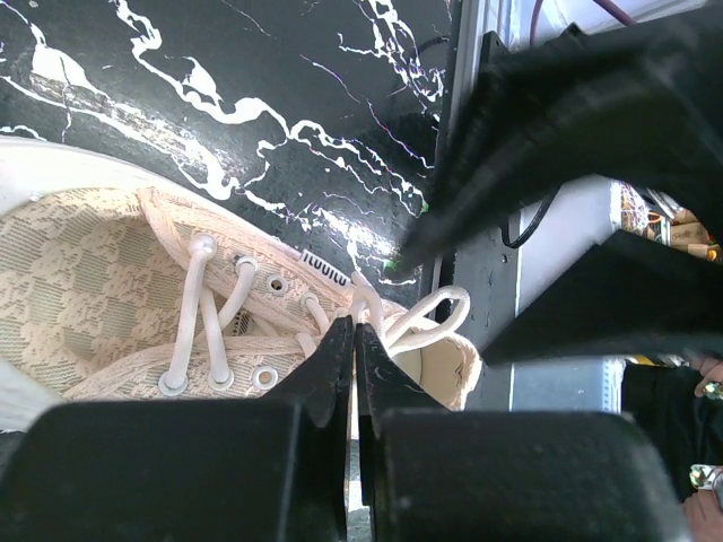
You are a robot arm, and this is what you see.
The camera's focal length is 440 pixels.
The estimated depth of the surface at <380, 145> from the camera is 12.5 inches.
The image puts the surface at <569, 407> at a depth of 22.2 inches.
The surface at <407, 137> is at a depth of 13.5 inches.
